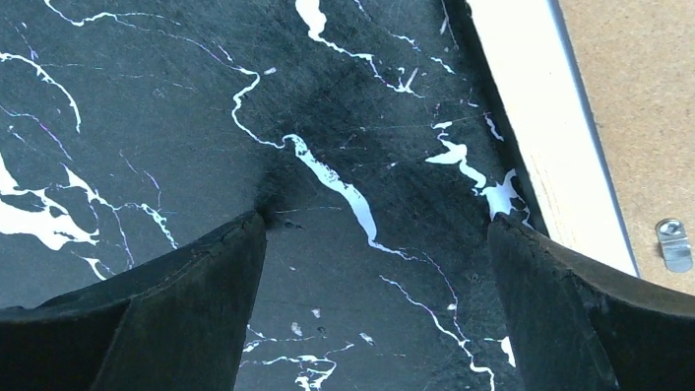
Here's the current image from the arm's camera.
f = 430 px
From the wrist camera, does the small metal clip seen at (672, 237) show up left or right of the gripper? right
